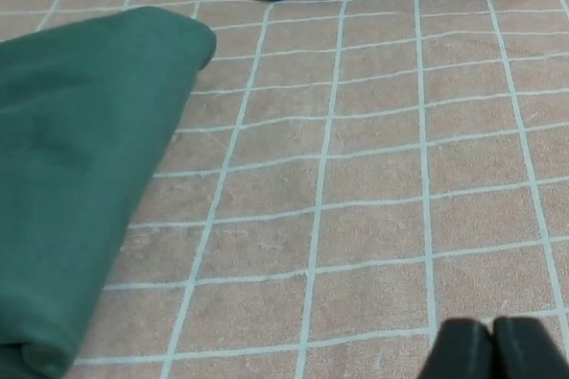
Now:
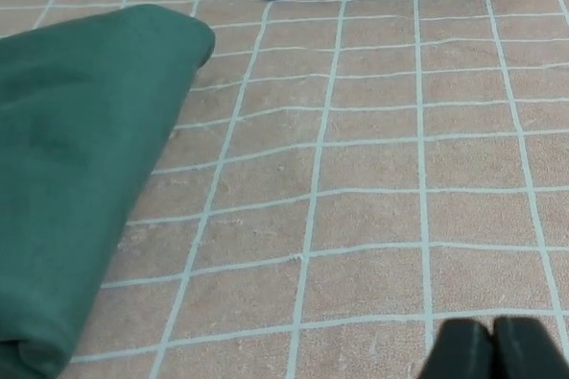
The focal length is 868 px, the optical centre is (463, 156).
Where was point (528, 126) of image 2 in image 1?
[529, 121]
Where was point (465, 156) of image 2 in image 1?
[468, 152]
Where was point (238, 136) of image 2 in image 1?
[242, 145]
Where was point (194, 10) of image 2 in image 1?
[195, 11]
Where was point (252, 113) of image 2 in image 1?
[256, 122]
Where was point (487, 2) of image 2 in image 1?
[488, 1]
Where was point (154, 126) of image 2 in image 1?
[156, 127]
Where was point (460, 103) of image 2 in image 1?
[461, 99]
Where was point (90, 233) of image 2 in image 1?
[92, 234]
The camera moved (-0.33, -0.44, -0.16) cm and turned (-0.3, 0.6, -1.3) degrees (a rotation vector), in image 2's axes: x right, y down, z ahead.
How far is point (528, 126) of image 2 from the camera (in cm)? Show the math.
Match in image 1: (529, 121)
Lens distortion: small
Without the rotation = (529, 121) rotated by (0.3, -0.6, 1.3) degrees = (521, 118)
Parallax in y = 118 - 126 = -8 px, too small to triangulate
Depth by eye ≈ 44.7 cm
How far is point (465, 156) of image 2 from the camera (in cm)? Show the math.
Match in image 1: (468, 152)
Lens distortion: small
Without the rotation = (468, 152) rotated by (0.3, -0.6, 1.3) degrees = (459, 147)
Parallax in y = 147 - 156 = -9 px, too small to triangulate
Depth by eye ≈ 42.5 cm
